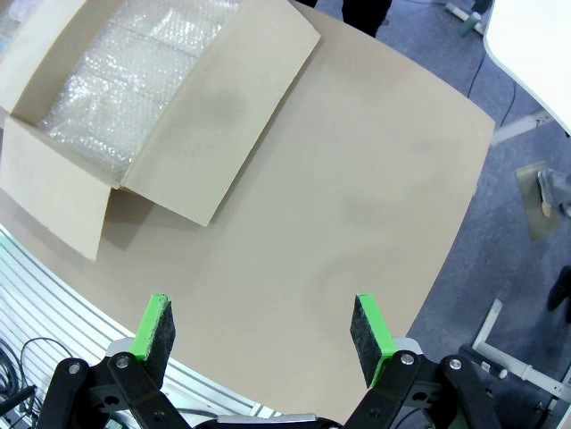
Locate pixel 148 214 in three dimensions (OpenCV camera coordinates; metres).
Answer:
(-0.201, -0.009, 0.443)

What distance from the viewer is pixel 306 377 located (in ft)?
1.473

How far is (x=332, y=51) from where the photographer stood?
463 mm

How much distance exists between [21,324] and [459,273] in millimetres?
1696

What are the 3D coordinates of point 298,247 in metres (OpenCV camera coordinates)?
(0.017, 0.036, 0.452)

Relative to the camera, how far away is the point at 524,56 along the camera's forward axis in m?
0.499

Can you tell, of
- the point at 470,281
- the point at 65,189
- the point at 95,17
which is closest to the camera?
the point at 65,189

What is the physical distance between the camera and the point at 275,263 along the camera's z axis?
450 millimetres

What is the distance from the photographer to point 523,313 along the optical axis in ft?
4.598

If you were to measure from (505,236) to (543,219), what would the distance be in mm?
349

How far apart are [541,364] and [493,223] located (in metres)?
1.014

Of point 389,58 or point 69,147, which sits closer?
point 69,147

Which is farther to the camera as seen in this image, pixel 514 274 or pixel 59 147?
pixel 514 274

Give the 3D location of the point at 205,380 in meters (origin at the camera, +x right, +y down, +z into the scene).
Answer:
(-0.164, 0.324, 0.590)

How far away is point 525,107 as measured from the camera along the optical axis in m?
1.442

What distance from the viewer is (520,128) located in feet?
2.435

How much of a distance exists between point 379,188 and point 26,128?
1.755 ft

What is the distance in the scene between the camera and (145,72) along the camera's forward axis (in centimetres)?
44.0

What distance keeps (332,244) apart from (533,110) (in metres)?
1.875

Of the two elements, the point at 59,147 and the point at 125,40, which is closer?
the point at 59,147

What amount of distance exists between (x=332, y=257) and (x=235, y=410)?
16.01 inches

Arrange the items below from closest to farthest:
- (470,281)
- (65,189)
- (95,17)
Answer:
1. (65,189)
2. (95,17)
3. (470,281)

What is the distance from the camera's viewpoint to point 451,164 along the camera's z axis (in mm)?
467
